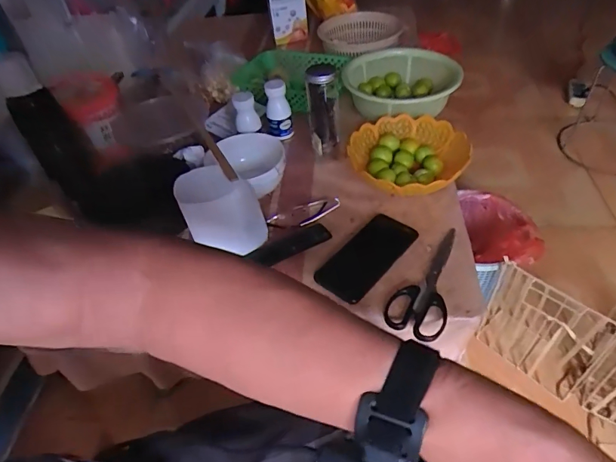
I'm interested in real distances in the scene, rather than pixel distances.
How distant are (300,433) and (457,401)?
216mm

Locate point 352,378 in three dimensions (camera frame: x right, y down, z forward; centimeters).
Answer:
(2.4, 8.0, 22.8)

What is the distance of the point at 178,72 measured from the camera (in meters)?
1.001

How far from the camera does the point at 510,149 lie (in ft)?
4.506

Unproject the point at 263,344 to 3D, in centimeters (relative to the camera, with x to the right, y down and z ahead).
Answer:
(-2.6, 6.5, 24.2)

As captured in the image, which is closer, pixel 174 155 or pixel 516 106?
pixel 174 155

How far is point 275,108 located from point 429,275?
0.446 m

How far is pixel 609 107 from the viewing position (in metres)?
1.395

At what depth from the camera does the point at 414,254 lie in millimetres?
606

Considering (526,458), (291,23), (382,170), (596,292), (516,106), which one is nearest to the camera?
(526,458)

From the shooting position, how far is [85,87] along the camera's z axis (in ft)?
2.614

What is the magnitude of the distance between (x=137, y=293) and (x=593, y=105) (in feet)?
5.391

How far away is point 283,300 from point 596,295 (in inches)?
41.86

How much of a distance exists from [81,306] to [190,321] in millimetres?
64

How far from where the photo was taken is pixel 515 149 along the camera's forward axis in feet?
4.493

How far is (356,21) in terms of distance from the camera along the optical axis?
3.563ft

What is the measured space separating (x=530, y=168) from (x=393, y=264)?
1012 mm

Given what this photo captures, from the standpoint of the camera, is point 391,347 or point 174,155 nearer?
point 391,347

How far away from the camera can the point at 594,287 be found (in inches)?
39.92

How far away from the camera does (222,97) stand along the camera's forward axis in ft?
3.198

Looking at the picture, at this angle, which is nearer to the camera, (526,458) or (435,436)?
(526,458)

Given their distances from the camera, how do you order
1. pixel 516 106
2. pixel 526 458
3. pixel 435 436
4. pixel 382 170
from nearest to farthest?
pixel 526 458, pixel 435 436, pixel 382 170, pixel 516 106

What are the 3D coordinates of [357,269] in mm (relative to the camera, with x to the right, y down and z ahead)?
(71, 55, 599)
